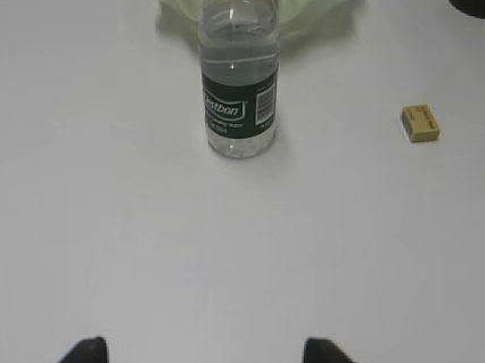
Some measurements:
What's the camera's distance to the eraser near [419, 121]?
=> 46.1 centimeters.
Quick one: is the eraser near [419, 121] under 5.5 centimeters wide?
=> Yes.
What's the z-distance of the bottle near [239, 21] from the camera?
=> 37.7 centimeters.
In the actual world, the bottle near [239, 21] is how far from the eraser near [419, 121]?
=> 18.3 centimeters.
